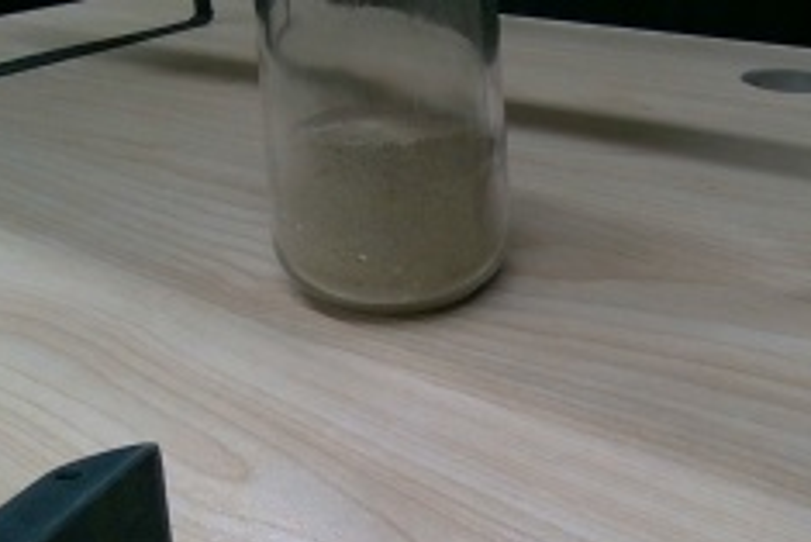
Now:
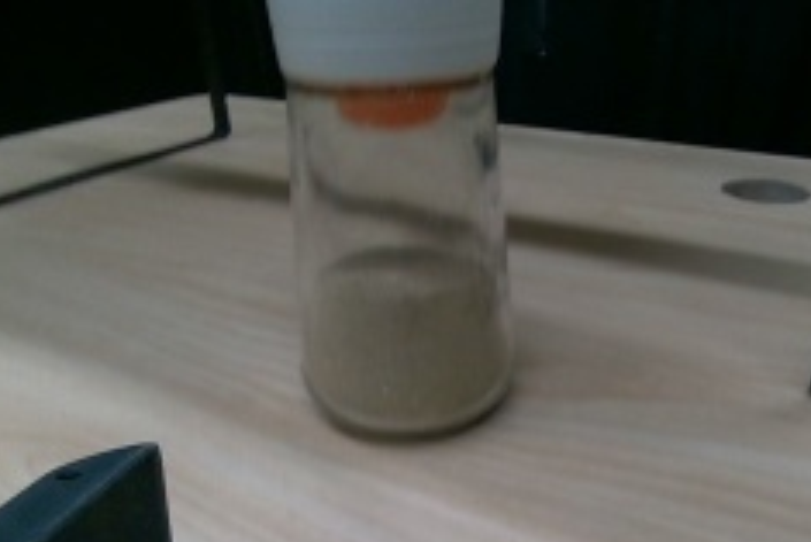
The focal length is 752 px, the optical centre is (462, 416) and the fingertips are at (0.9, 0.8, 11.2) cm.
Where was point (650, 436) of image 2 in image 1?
[658, 319]
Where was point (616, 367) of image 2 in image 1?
[622, 248]
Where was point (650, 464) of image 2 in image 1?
[658, 347]
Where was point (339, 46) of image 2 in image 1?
out of view
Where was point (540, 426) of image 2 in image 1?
[536, 305]
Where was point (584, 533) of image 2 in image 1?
[583, 415]
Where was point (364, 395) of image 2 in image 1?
[340, 267]
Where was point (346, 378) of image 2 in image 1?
[321, 249]
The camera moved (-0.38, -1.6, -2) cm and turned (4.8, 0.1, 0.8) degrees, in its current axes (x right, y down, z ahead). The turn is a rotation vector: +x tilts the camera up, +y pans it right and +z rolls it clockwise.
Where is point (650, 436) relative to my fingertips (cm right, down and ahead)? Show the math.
Same point in image 1: (658, 319)
Lens distortion: small
With the camera's turn undone = (658, 319) rotated by (-4.8, -0.1, -0.8) degrees = (654, 380)
Disparity in y = 380 − 436 = -56 px
Pixels from centre = 380 − 416 = -36 px
Depth = (focal length × move down − pixels from centre × move ahead) / disparity = (752 × (-1.6) − (-36) × (-2)) / (-56) = (-1203.2 − 72) / (-56) = -1275.2 / (-56) = 22.8 cm
Right of the camera = (x − centre x) × depth / focal length = (650 − 462) × 22.8 / 752 = 5.7 cm
Down from the camera = (y − centre y) × depth / focal length = (436 − 416) × 22.8 / 752 = 0.6 cm
Offset = (right, down, depth) − fingertips = (5.7, 0.6, 22.8) − (0.9, 0.8, 11.2) = (4.8, -0.2, 11.6) cm
Between the fingers? no
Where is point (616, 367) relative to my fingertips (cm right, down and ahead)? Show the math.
Same point in image 1: (622, 248)
Lens distortion: small
With the camera's turn undone = (622, 248) rotated by (-4.8, -0.1, -0.8) degrees = (616, 311)
Disparity in y = 311 − 367 = -56 px
Pixels from centre = 311 − 416 = -105 px
Depth = (focal length × move down − pixels from centre × move ahead) / disparity = (752 × (-1.6) − (-105) × (-2)) / (-56) = (-1203.2 − 210) / (-56) = -1413.2 / (-56) = 25.2 cm
Right of the camera = (x − centre x) × depth / focal length = (616 − 462) × 25.2 / 752 = 5.2 cm
Down from the camera = (y − centre y) × depth / focal length = (367 − 416) × 25.2 / 752 = -1.6 cm
Offset = (right, down, depth) − fingertips = (5.2, -1.6, 25.2) − (0.9, 0.8, 11.2) = (4.3, -2.4, 14.0) cm
Between the fingers? no
